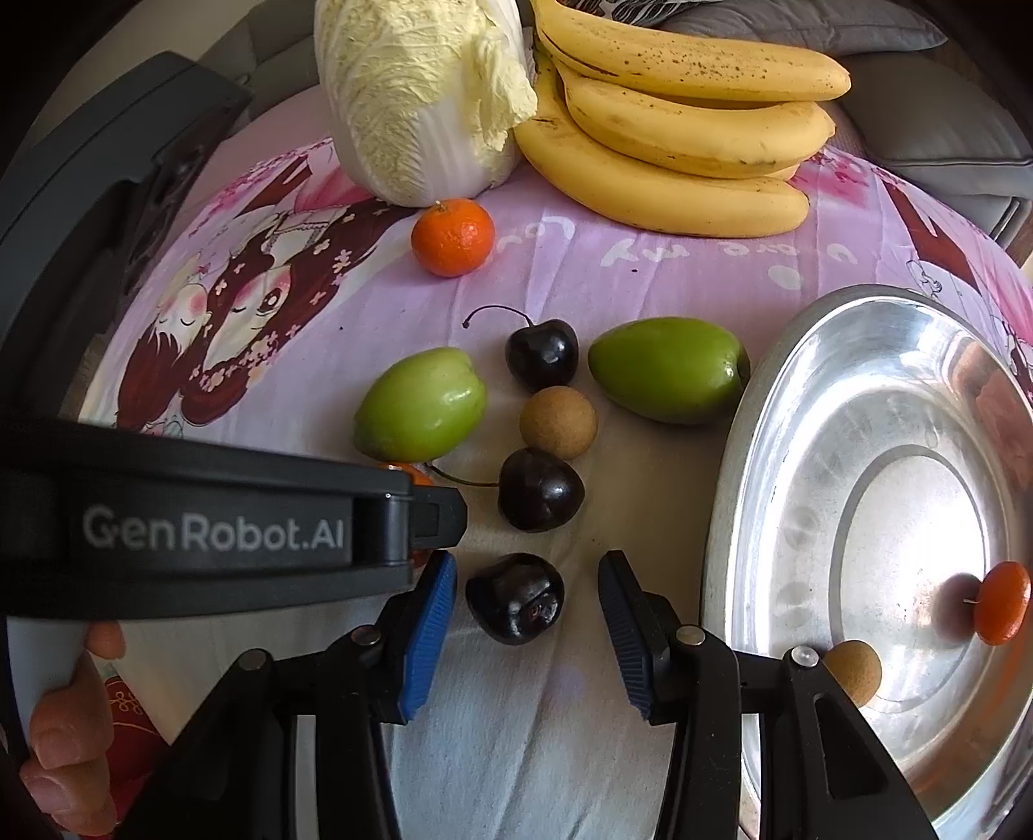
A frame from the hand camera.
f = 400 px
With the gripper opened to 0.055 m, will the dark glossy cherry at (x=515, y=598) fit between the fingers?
yes

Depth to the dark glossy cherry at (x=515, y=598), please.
0.110 m

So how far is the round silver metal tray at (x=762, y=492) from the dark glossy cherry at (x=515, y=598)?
0.085 m

